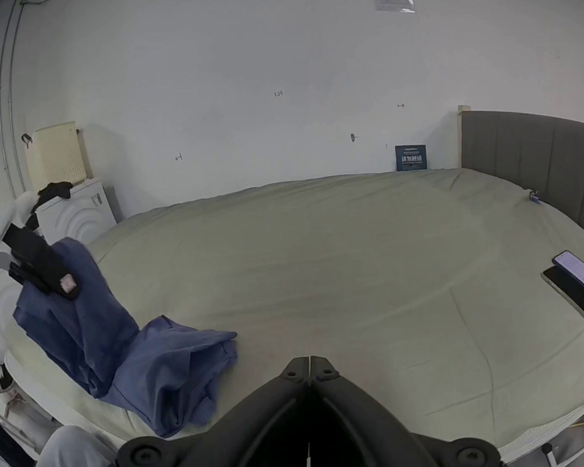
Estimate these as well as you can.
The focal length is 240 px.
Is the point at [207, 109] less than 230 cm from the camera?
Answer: Yes
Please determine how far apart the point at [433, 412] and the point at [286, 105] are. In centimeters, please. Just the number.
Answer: 127.6
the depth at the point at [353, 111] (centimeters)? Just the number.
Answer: 108.6
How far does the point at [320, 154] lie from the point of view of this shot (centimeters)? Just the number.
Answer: 120.2
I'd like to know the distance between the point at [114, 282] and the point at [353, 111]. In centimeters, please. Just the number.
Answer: 122.7
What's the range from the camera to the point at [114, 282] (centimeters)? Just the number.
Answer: 55.5
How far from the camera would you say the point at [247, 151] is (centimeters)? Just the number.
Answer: 123.5
